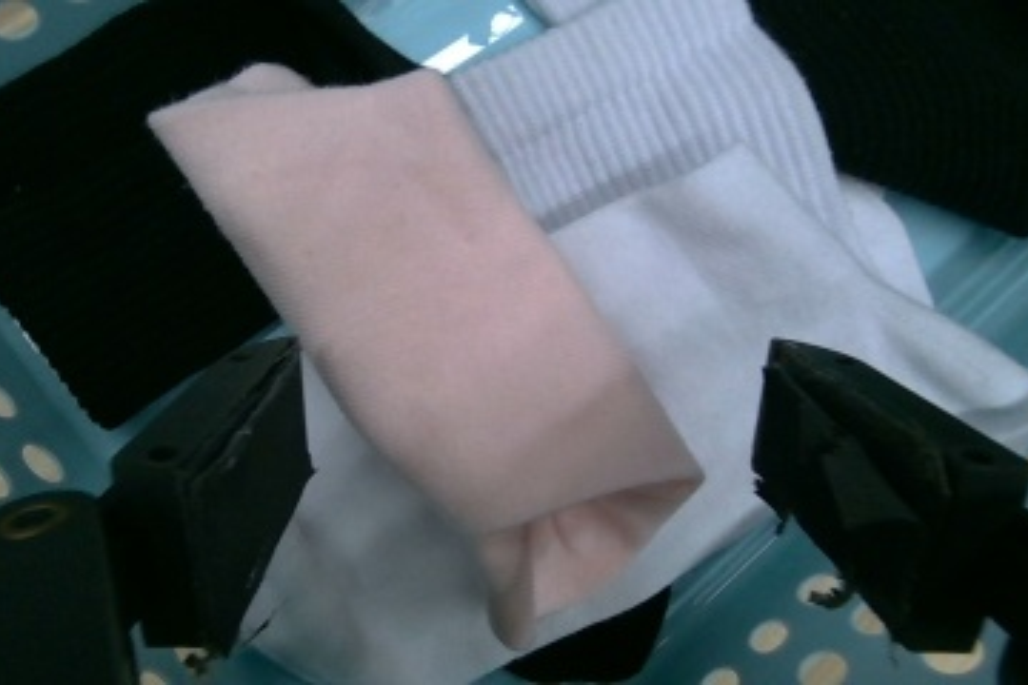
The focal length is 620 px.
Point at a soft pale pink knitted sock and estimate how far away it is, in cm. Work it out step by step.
Position in the image: (486, 381)
Endpoints: (289, 92), (613, 572)
Size in the image = √((613 − 289)² + (572 − 92)²) = 579 px
Actual size ≈ 10.6 cm
Depth = focal length × actual size ÷ size in the image = 620 × 10.6 ÷ 579 = 11.4 cm
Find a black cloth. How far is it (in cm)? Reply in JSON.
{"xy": [44, 186], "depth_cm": 13.1}
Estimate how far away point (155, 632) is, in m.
0.067
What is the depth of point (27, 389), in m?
0.125
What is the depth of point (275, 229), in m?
0.102
